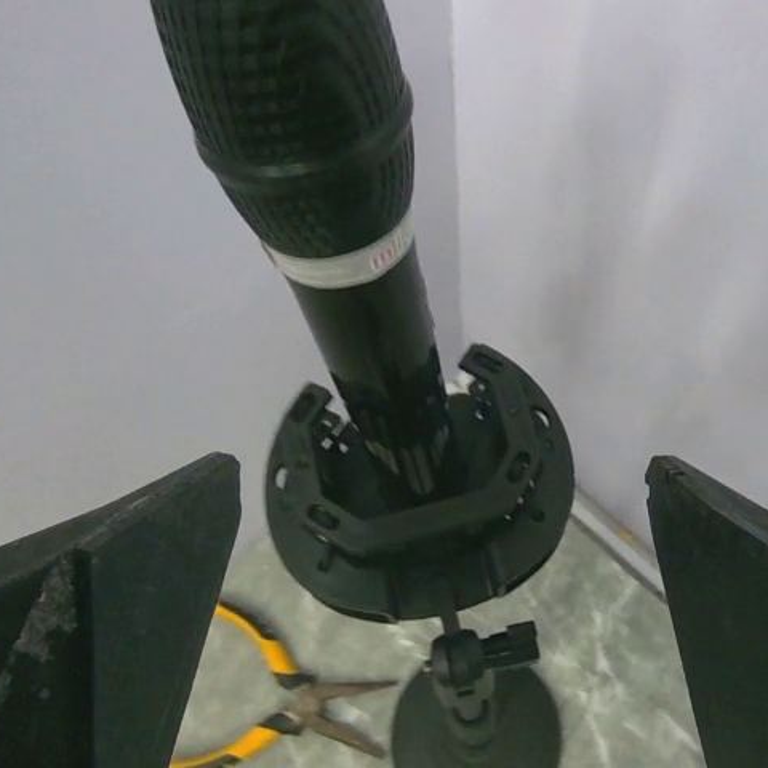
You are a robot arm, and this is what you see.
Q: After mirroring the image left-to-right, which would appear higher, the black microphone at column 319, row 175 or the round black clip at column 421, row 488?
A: the black microphone
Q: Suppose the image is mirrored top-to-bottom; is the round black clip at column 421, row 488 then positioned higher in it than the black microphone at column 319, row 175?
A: yes
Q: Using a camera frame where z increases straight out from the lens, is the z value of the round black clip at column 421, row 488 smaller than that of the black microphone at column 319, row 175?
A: no
